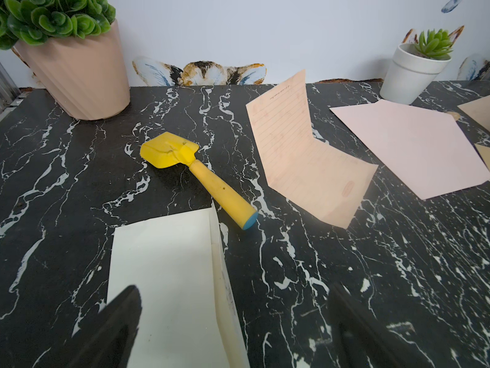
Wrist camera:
### How far should the end effector advance along its axis to be level with the sheet @ x=321, y=178?
19.7 cm.

### Does reaching the sheet @ x=321, y=178 mean moving the hand left or right?
Right.

